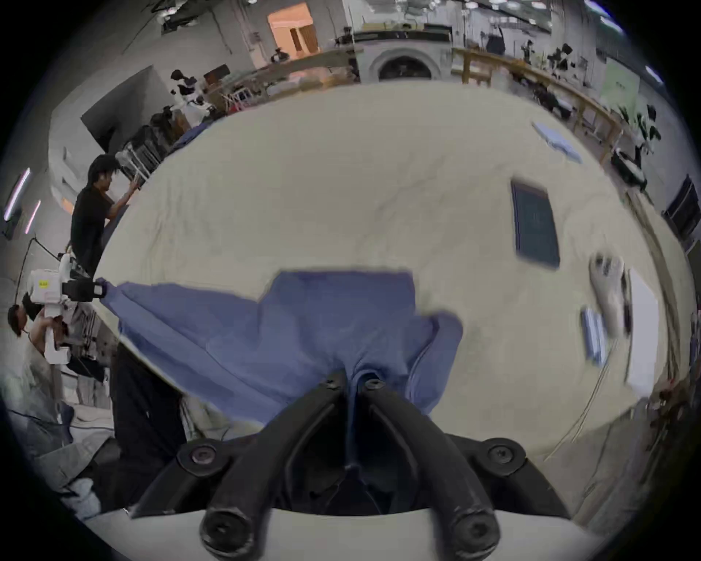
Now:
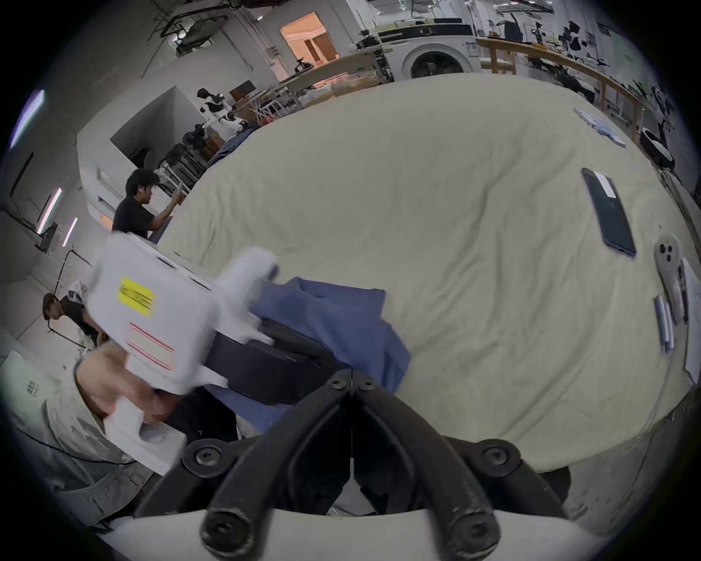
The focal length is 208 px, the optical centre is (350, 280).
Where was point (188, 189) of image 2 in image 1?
[148, 173]
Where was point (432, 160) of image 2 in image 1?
[350, 165]
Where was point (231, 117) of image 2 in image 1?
[200, 102]
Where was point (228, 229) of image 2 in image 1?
[174, 222]
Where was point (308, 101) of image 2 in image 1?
[275, 93]
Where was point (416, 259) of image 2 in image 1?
[311, 255]
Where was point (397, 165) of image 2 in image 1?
[319, 169]
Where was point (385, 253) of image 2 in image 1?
[287, 250]
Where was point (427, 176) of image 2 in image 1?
[340, 181]
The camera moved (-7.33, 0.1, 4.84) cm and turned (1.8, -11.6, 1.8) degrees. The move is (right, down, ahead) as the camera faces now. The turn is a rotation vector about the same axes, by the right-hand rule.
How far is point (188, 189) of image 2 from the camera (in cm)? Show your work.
Same point in image 1: (148, 173)
Lens distortion: too large to triangulate
Depth ≈ 331.9 cm
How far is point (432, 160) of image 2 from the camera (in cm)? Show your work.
Same point in image 1: (350, 165)
Lens distortion: too large to triangulate
Depth ≈ 29.0 cm
